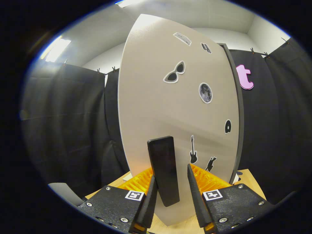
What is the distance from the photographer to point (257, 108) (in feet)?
1.892

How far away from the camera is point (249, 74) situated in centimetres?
59.0

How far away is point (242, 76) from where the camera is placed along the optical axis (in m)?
0.628

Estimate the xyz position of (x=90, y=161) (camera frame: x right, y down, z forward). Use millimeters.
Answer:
(-709, 499, 864)

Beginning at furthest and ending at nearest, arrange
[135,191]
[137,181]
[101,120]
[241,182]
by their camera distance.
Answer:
[101,120], [241,182], [137,181], [135,191]

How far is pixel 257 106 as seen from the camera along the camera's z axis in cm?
57.6

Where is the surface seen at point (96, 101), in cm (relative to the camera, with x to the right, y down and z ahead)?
(-67.2, -19.5, 104.7)

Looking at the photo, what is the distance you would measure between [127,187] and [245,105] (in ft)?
3.111

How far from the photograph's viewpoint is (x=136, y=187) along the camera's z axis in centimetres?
7.9

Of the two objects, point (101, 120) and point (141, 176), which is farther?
point (101, 120)

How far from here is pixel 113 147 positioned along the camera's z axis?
1.089 metres

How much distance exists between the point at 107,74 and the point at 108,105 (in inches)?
18.71

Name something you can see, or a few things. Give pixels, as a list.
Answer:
- black upright bar handle (163, 162)
- beige shoe cabinet door (158, 107)

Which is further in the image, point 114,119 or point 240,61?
point 114,119

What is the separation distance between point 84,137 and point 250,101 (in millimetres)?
1560

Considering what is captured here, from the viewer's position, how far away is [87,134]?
911 mm

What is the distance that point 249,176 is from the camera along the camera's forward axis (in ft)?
1.526

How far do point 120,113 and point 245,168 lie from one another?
3.627 feet
